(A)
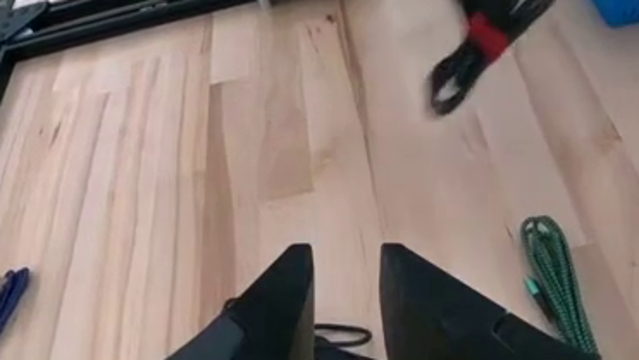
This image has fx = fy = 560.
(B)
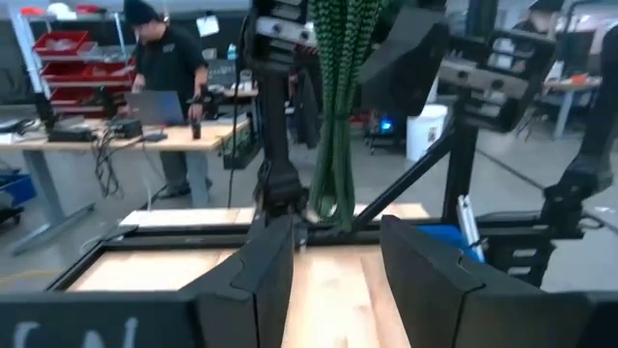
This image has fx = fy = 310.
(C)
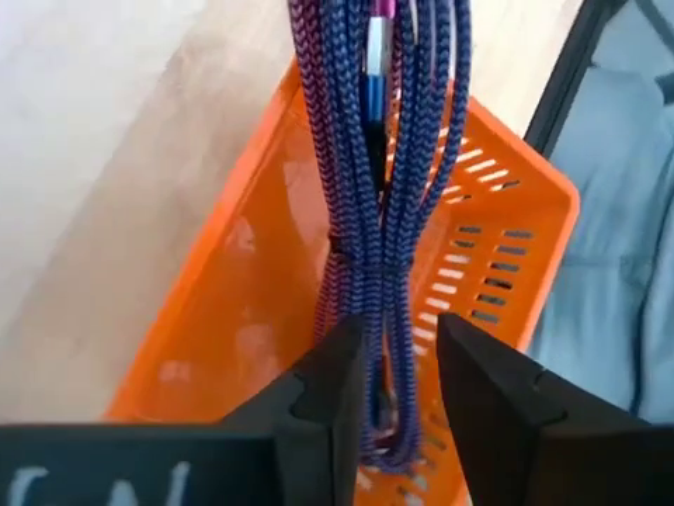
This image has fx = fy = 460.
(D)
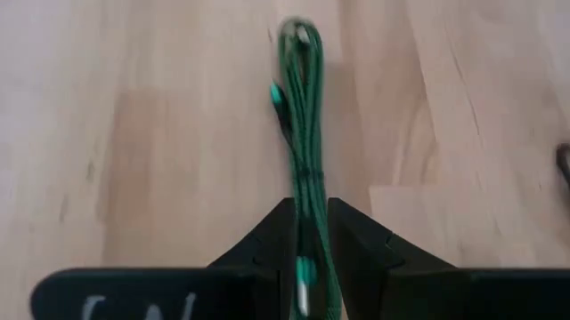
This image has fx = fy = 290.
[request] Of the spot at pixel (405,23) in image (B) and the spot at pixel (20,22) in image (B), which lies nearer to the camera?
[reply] the spot at pixel (405,23) in image (B)
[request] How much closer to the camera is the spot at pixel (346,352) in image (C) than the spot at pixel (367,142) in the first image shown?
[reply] 382 mm
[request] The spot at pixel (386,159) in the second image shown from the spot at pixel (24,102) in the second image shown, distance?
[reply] 4749 mm
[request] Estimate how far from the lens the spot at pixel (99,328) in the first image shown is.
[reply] 415 mm
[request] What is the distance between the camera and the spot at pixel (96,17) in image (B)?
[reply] 3810 mm
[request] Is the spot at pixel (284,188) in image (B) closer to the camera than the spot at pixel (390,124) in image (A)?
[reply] no
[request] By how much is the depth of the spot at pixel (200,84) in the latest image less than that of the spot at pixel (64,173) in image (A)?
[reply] 348 mm
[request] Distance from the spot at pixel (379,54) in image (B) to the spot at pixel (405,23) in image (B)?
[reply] 30 mm
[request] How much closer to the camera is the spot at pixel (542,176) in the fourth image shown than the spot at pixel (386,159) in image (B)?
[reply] 3559 mm
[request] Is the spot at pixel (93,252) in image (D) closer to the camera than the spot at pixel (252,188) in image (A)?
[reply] yes
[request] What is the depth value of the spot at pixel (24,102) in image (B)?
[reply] 4073 mm
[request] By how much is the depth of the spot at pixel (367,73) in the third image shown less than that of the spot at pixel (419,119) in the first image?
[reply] 364 mm
